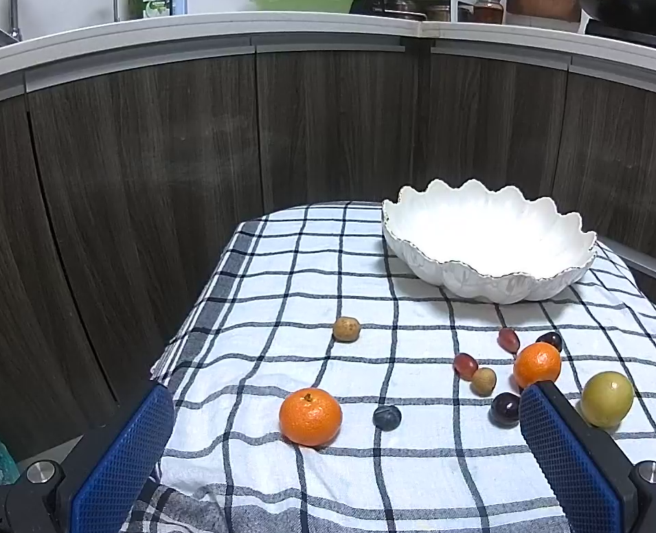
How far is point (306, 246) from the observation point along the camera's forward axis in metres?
0.589

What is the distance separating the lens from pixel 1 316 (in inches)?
21.38

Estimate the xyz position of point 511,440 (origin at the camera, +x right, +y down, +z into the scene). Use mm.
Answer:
(144, 138, 291)

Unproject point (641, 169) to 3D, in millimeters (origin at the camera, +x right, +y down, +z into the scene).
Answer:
(576, -178, 606)

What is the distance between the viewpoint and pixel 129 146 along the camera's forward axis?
1.975ft

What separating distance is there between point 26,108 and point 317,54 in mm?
541

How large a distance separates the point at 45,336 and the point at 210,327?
0.415m

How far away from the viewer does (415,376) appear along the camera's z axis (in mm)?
368

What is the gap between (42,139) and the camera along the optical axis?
1.653ft

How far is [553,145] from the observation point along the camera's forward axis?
74.0 centimetres

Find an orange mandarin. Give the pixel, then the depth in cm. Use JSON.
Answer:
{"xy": [310, 417], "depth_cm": 29.3}

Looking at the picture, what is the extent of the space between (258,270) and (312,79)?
0.449 metres

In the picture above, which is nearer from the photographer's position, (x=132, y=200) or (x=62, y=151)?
(x=62, y=151)

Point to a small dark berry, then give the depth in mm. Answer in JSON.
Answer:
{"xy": [386, 417], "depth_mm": 312}

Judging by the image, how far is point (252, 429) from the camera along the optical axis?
0.309 metres

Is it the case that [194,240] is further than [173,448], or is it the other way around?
[194,240]

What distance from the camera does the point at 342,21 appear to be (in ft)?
2.402

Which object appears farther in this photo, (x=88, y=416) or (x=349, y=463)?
(x=88, y=416)

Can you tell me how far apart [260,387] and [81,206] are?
1.496 feet
